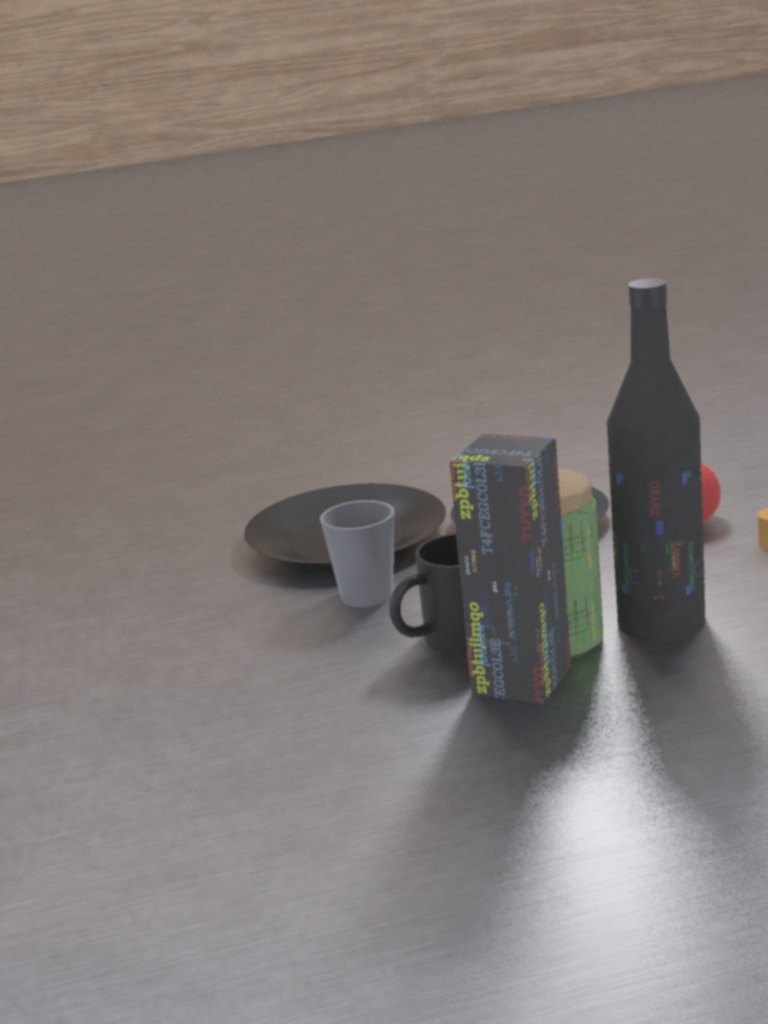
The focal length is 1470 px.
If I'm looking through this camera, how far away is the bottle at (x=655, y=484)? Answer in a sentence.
It's 119 cm away.
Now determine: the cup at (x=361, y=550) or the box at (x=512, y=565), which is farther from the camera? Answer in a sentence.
I think the cup.
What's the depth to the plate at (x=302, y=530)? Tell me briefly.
Somewhere near 155 cm.
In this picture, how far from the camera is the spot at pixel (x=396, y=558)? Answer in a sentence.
I'd say 147 cm.
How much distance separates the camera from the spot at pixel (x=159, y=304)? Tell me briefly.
Roughly 262 cm.
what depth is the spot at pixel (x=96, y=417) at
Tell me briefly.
203 cm.
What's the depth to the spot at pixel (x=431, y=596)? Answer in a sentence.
It's roughly 126 cm from the lens.
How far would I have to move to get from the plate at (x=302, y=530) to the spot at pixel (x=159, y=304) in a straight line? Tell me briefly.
Best guess: 118 cm.
